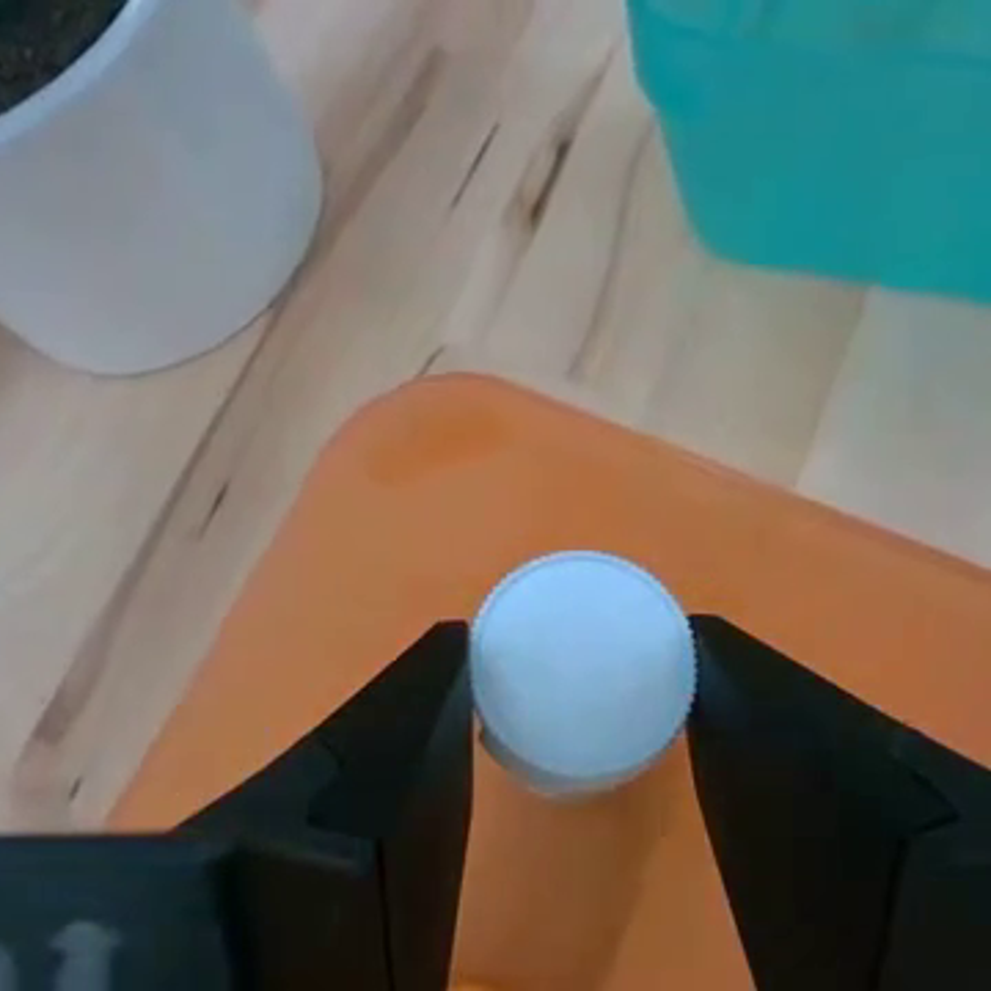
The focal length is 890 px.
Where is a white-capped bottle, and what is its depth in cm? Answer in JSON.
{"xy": [579, 662], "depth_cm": 10.0}
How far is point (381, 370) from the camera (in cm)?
21.2
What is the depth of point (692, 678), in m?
0.098
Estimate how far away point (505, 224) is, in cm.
21.9
